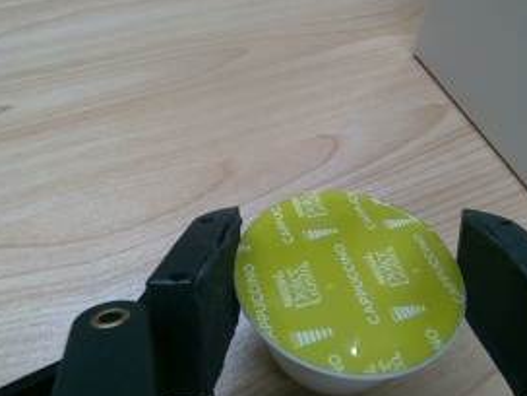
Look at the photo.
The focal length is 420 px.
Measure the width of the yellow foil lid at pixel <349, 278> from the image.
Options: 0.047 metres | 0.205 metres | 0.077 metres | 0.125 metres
0.047 metres
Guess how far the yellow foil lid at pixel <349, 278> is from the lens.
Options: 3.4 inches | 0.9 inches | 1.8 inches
3.4 inches
